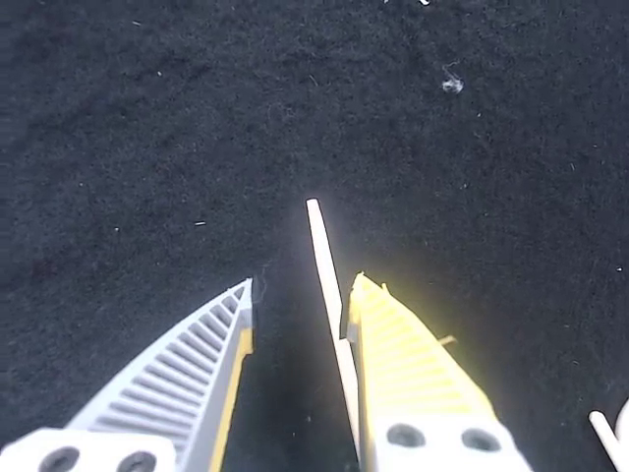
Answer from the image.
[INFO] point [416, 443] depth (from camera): 7.6cm.
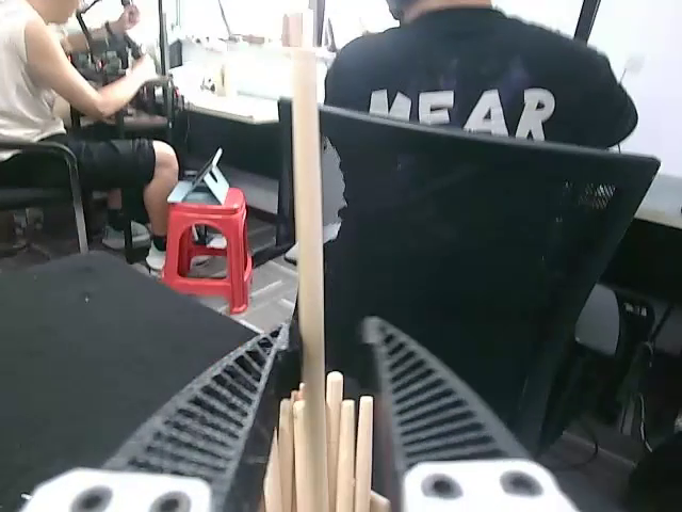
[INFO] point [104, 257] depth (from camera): 55.7cm.
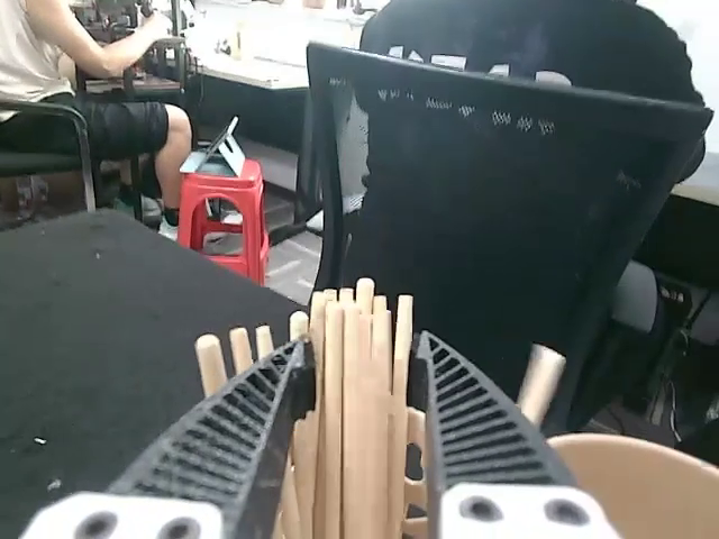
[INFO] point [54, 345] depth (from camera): 37.8cm.
